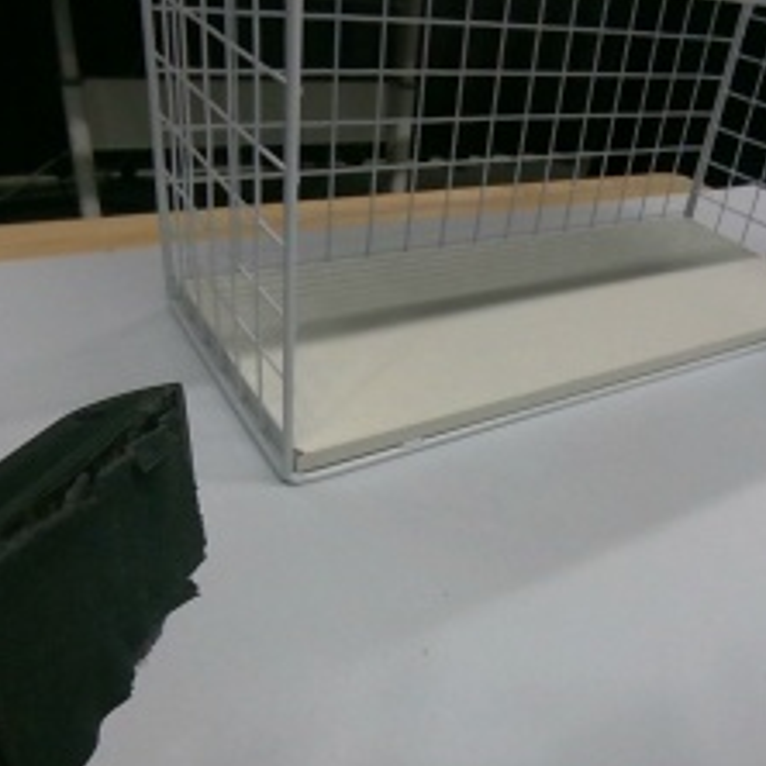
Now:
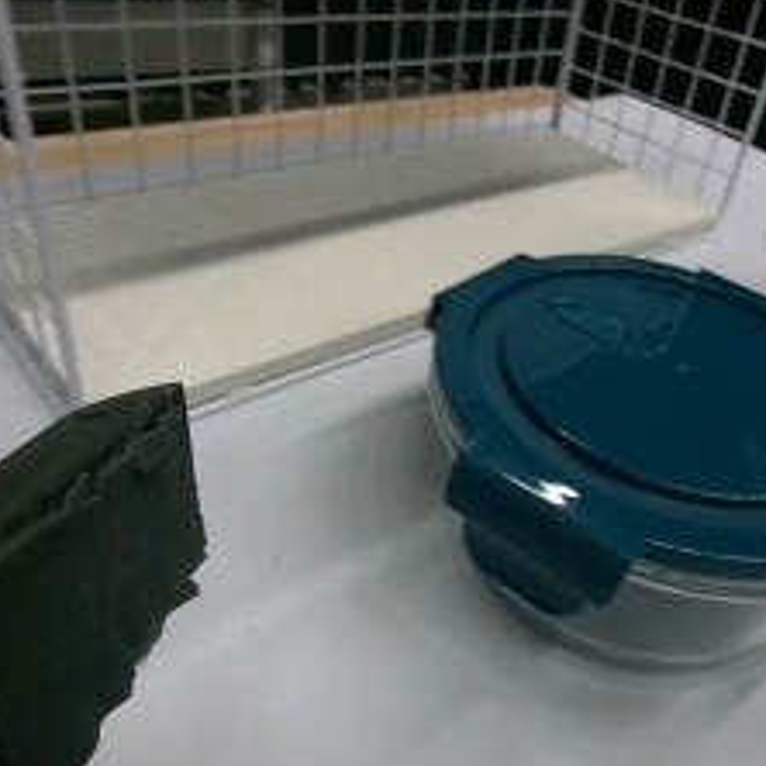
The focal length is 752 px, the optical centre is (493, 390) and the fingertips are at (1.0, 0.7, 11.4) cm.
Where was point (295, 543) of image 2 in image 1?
[460, 579]
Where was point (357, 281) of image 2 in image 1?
[512, 350]
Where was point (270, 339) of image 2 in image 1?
[439, 398]
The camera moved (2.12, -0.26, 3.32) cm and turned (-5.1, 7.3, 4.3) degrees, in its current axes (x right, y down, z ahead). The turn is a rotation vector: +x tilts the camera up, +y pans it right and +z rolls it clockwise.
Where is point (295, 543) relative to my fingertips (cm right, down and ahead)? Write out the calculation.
In image 1: (460, 579)
Lens distortion: small
With the camera's turn undone = (460, 579) rotated by (5.1, -7.3, -4.3) degrees = (376, 517)
Parallax in x = 376 − 295 = 81 px
Pixels from centre = 376 − 493 = -117 px
Depth = (focal length × move right − pixels from centre × move ahead) ÷ parallax = (752 × 2.12 − (-117) × 3.32) ÷ 81 = (1594.24 − (-388.44)) ÷ 81 = 1982.68 ÷ 81 = 24.5 cm
Right of the camera = (x − centre x) × depth ÷ focal length = (295 − 493) × 24.5 ÷ 752 = -6.5 cm
Down from the camera = (y − centre y) × depth ÷ focal length = (543 − 390) × 24.5 ÷ 752 = 5.0 cm
Offset = (right, down, depth) − fingertips = (-6.5, 5.0, 24.5) − (1.0, 0.7, 11.4) = (-7.5, 4.3, 13.1) cm
Is that point where the fingertips would close? no
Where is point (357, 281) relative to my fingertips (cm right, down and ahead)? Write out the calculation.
In image 1: (512, 350)
Lens distortion: small
With the camera's turn undone = (512, 350) rotated by (5.1, -7.3, -4.3) degrees = (410, 284)
Parallax in x = 410 − 357 = 53 px
Pixels from centre = 410 − 493 = -83 px
Depth = (focal length × move right − pixels from centre × move ahead) ÷ parallax = (752 × 2.12 − (-83) × 3.32) ÷ 53 = (1594.24 − (-275.56)) ÷ 53 = 1869.8 ÷ 53 = 35.3 cm
Right of the camera = (x − centre x) × depth ÷ focal length = (357 − 493) × 35.3 ÷ 752 = -6.4 cm
Down from the camera = (y − centre y) × depth ÷ focal length = (281 − 390) × 35.3 ÷ 752 = -5.1 cm
Offset = (right, down, depth) − fingertips = (-6.4, -5.1, 35.3) − (1.0, 0.7, 11.4) = (-7.4, -5.8, 23.9) cm
Is that point where the fingertips would close? no
